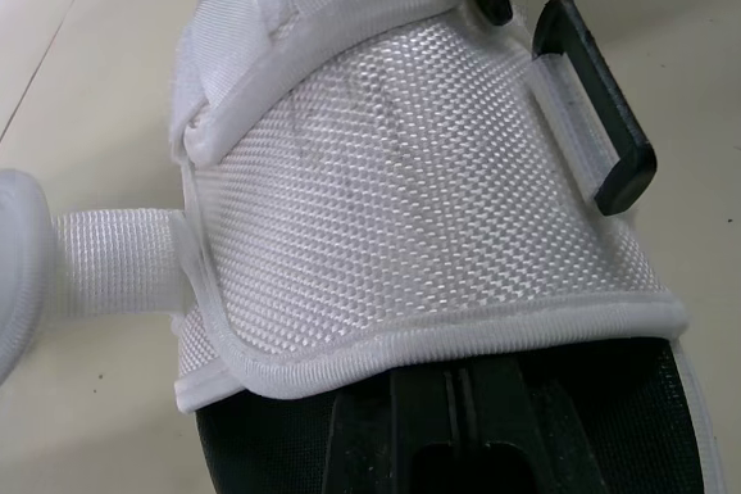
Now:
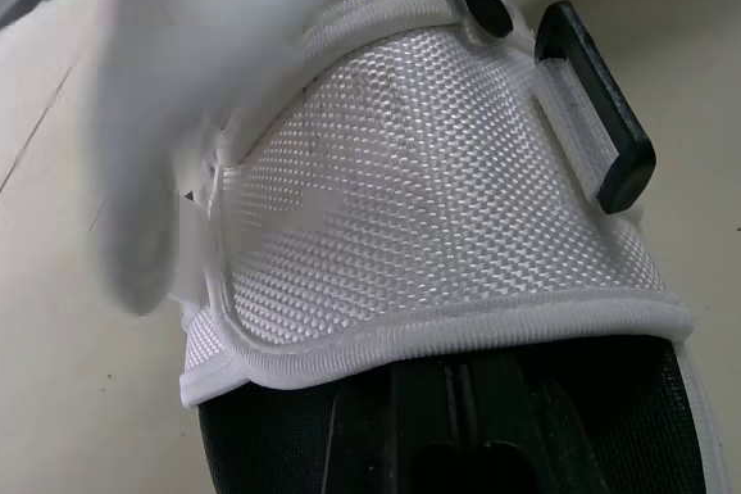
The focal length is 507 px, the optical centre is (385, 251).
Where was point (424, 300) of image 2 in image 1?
[422, 308]
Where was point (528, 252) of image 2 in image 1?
[526, 257]
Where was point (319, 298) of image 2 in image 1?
[316, 306]
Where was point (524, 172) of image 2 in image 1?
[522, 173]
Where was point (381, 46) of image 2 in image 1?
[371, 46]
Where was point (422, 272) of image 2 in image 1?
[420, 279]
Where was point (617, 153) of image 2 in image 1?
[617, 156]
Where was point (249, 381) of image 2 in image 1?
[245, 389]
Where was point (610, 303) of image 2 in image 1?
[610, 305]
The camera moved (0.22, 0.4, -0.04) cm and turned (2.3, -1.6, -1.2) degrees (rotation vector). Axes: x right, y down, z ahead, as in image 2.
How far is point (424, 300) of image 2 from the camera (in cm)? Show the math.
Same point in image 1: (422, 308)
Lens distortion: small
With the camera's turn undone = (422, 308) rotated by (-2.3, 1.6, 1.2) degrees = (435, 330)
Disparity in y = 330 - 300 = 30 px
Pixels from centre = 330 - 251 = 79 px
Depth = (focal length · move down - pixels from centre · move ahead) / disparity = (507 · 0.4 - 79 · (-0.04)) / 30 = (202.8 - (-3.16)) / 30 = 205.96 / 30 = 6.9 cm
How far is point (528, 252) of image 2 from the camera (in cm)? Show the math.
Same point in image 1: (526, 257)
Lens distortion: small
With the camera's turn undone = (526, 257) rotated by (-2.3, 1.6, 1.2) degrees = (541, 281)
Disparity in y = 281 - 252 = 29 px
Pixels from centre = 281 - 251 = 30 px
Depth = (focal length · move down - pixels from centre · move ahead) / disparity = (507 · 0.4 - 30 · (-0.04)) / 29 = (202.8 - (-1.2)) / 29 = 204 / 29 = 7.0 cm
